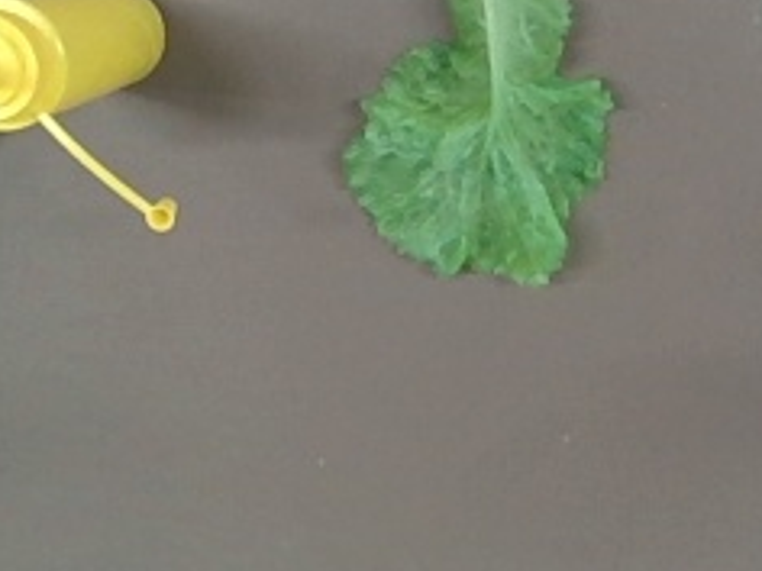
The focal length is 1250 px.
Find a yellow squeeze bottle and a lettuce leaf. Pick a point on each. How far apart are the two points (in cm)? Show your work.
Yellow squeeze bottle: at (24, 56), depth ~ 43.0 cm
Lettuce leaf: at (469, 166), depth ~ 57.1 cm
Offset across the image ~ 15.6 cm
Depth offset = 57.1 - 43.0 = 14.1 cm
Straight-line distance = sqrt(offset across the image**2 + depth offset**2) = sqrt(15.6**2 + 14.1**2) = 21.0 cm
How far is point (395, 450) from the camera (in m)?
0.616
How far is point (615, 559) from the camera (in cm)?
62.6
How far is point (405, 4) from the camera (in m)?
0.571
